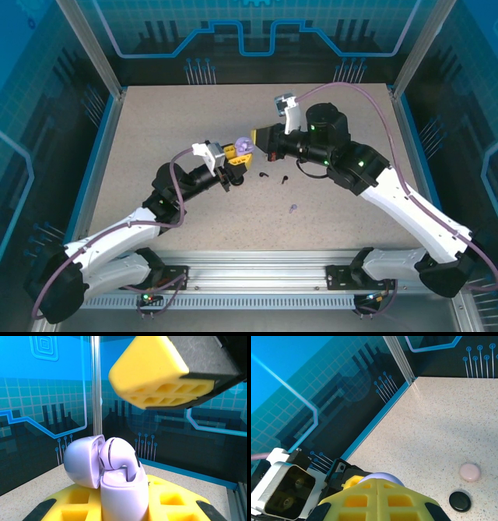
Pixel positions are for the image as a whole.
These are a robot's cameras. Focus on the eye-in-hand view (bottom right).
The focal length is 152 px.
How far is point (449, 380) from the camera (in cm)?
68.5
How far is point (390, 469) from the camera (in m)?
0.564
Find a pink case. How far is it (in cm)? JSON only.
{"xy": [470, 472], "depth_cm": 39.5}
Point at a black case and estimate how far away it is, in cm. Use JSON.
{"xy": [459, 501], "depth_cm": 37.0}
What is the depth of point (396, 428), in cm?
68.0
